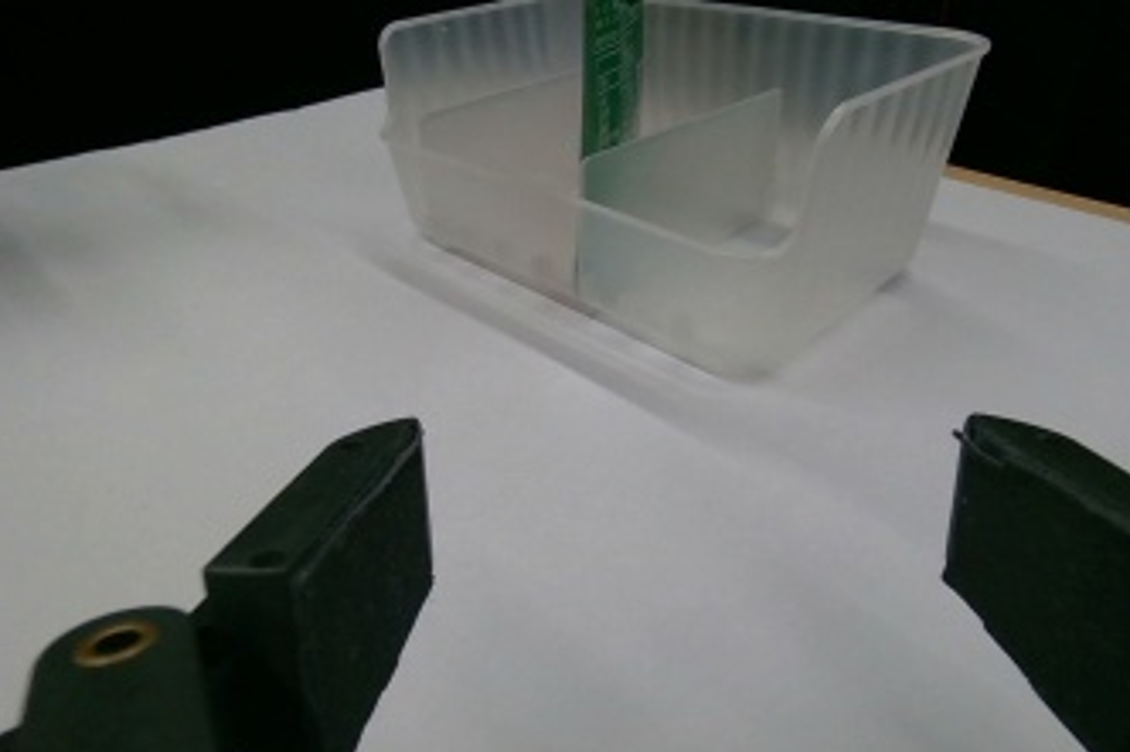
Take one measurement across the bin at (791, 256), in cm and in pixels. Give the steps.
Real span: about 23.2 cm
Opposite edges: (391, 152), (928, 213)
Apparent span = sqrt((928 - 391)^2 + (213 - 152)^2) = 540 px
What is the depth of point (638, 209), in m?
0.29
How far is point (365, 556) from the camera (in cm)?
7.6
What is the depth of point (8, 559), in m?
0.21
